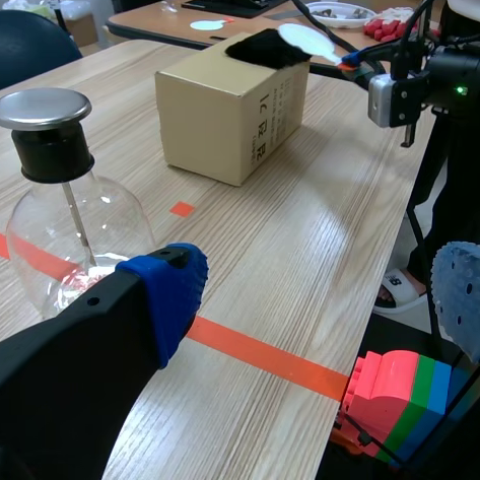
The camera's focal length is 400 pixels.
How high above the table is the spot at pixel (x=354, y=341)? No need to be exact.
0.00 metres
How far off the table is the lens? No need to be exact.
0.25 metres
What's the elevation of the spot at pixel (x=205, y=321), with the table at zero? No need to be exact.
0.00 metres
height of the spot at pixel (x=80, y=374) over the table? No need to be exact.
0.18 metres
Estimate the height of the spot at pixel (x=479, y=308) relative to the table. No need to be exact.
0.18 metres
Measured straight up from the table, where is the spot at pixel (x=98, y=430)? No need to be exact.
0.17 metres
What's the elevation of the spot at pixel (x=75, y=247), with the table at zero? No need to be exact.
0.07 metres
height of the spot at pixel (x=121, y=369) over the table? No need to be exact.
0.17 metres
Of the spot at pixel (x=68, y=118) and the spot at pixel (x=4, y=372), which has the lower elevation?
The spot at pixel (x=68, y=118)
